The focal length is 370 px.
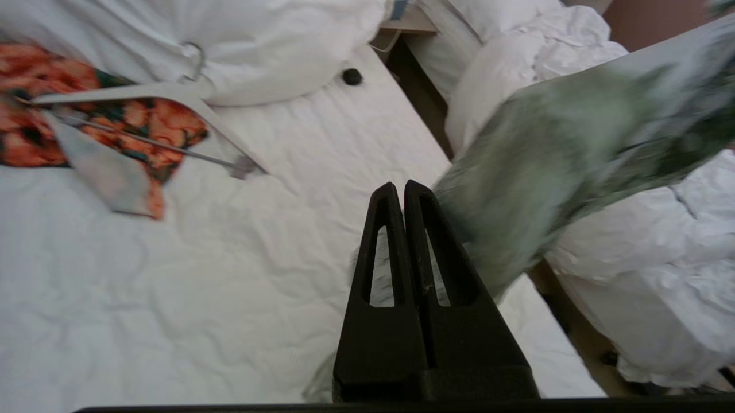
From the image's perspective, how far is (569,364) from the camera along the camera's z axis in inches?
29.96

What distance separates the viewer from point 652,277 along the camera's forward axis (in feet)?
3.46

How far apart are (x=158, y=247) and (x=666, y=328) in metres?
1.30

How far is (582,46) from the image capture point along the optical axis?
4.871 feet

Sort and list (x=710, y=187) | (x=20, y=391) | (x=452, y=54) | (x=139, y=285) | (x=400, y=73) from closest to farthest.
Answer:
(x=20, y=391) < (x=139, y=285) < (x=710, y=187) < (x=452, y=54) < (x=400, y=73)

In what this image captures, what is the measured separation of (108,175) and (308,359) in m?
0.48

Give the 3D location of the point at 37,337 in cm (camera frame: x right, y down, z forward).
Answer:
(-45.9, 17.3, 51.9)

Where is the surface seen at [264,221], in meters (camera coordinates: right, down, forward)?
(-0.201, 0.015, 0.734)

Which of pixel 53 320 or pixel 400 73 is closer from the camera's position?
pixel 53 320

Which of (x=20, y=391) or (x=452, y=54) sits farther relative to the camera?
(x=452, y=54)

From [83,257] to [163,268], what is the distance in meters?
0.12

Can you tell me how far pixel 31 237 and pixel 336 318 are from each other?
0.50 m

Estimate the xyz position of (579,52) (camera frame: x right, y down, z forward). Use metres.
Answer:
(0.822, -0.625, 1.428)

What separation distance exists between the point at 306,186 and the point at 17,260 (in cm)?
48.7

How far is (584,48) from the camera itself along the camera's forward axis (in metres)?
1.47

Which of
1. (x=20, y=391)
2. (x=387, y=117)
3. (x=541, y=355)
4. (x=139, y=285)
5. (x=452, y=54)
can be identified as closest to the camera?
(x=20, y=391)

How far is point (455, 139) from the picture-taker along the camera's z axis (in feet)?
4.82

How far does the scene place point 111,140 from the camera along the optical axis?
2.271 ft

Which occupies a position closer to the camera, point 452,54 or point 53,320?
point 53,320

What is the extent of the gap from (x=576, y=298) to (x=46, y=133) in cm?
147.9

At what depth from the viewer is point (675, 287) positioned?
103.3cm

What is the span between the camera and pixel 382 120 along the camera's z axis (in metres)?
1.02

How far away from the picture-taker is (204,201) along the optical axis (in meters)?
0.72
